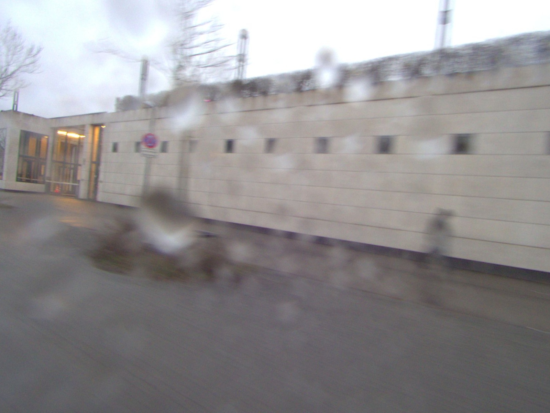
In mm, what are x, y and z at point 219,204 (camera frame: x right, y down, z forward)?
(-2559, -97, 15828)

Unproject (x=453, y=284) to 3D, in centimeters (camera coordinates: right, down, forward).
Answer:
(394, 166, 725)

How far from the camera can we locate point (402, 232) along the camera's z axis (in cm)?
1087

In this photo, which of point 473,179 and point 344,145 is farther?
point 344,145

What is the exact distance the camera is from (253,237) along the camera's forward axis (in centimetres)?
1194

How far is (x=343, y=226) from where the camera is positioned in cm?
1213

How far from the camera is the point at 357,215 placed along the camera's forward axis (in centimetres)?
1185

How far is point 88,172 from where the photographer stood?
23.4 m

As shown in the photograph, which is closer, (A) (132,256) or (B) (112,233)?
(A) (132,256)

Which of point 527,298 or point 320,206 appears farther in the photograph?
point 320,206

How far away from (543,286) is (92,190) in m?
24.8

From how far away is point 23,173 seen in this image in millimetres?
30265

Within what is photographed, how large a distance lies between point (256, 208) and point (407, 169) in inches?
251

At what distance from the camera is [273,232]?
13.9 meters

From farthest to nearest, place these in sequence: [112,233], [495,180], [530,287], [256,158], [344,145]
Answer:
1. [256,158]
2. [344,145]
3. [495,180]
4. [530,287]
5. [112,233]

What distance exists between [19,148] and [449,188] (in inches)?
1115

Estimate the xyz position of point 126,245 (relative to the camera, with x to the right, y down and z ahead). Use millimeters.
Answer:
(-2909, 732, 6780)

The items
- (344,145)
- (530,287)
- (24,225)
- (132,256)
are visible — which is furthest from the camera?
(344,145)

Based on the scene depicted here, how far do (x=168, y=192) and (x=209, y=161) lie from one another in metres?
3.27

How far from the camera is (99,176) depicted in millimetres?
22044

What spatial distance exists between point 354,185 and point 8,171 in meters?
24.8

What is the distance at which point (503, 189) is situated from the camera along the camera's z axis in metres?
9.35

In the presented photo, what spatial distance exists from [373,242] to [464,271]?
3009 mm
